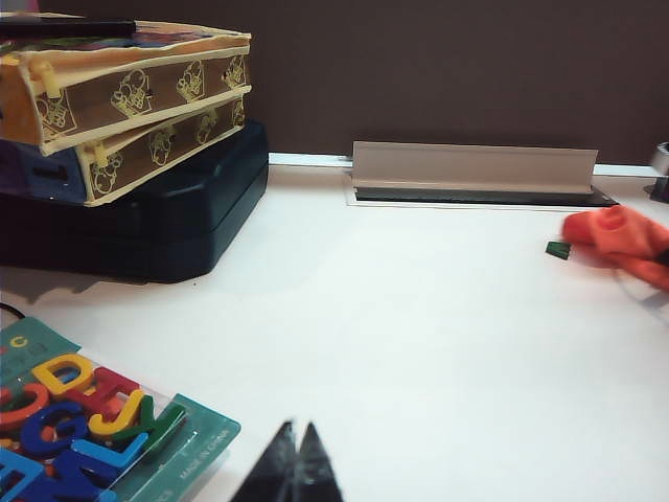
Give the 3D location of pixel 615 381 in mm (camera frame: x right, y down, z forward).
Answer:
(200, 95, 351)

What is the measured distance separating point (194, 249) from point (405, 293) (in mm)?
195

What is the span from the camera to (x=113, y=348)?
352 millimetres

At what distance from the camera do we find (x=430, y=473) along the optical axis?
27.5cm

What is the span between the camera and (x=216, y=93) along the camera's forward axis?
18.43 inches

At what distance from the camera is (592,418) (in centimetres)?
31.8

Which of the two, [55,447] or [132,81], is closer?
[55,447]

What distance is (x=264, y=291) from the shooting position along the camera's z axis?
43.0cm

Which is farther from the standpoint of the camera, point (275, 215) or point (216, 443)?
point (275, 215)

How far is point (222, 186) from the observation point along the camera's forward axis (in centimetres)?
44.9

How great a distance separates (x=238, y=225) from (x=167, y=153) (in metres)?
0.115

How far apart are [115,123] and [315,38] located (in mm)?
382

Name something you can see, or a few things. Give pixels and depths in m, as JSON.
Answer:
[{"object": "cloth", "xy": [617, 235], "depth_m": 0.487}]

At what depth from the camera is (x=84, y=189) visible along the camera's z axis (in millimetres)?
349

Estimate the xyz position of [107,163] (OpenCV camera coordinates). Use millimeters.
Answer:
(-177, -66, 358)

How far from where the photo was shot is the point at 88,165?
34.4 centimetres

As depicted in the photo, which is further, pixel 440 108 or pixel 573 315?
pixel 440 108

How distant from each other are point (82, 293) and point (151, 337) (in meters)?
0.095
